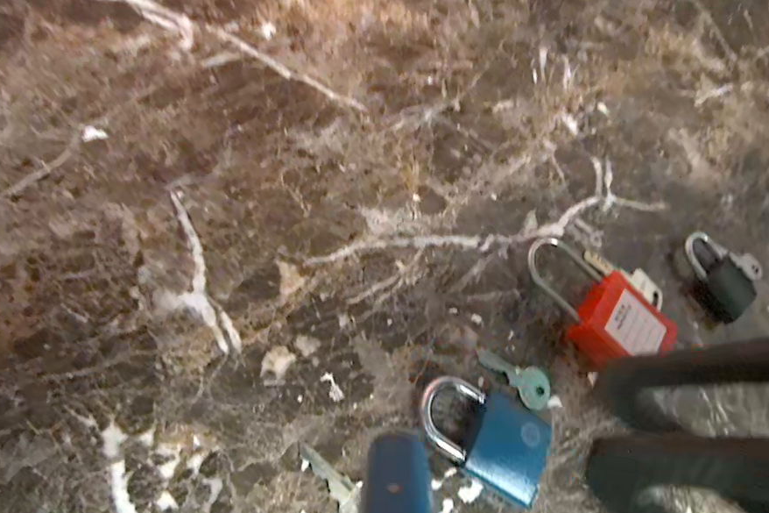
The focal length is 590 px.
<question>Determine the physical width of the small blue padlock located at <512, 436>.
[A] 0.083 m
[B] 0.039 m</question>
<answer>B</answer>
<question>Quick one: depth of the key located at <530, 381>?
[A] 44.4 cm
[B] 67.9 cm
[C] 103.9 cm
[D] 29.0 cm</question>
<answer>D</answer>
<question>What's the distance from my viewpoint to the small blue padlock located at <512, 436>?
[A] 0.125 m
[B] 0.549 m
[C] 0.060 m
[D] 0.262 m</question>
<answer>D</answer>
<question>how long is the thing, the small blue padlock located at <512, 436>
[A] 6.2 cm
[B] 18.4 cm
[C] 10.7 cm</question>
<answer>A</answer>
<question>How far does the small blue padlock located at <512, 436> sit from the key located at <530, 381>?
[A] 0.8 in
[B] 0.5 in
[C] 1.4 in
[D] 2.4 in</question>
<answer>C</answer>
